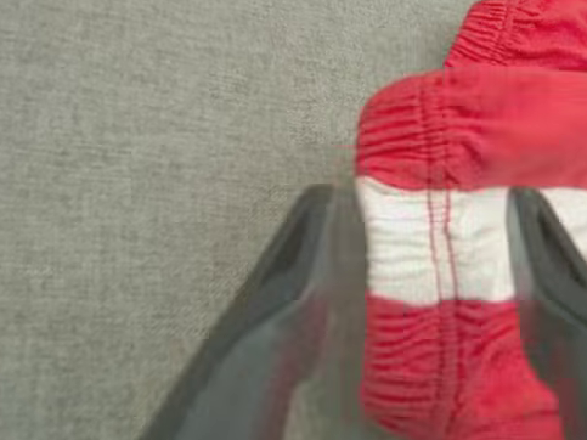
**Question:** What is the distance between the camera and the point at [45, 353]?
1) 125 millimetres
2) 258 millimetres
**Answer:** 1

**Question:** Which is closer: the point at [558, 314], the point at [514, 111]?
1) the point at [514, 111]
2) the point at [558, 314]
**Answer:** 2

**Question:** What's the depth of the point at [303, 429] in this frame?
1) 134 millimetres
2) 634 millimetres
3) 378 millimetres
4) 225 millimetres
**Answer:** 1

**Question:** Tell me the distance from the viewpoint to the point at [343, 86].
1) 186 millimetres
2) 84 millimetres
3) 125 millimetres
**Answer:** 1

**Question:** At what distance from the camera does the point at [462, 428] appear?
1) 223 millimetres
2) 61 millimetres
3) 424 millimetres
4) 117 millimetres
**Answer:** 4

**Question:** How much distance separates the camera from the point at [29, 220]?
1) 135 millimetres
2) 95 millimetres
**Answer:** 1

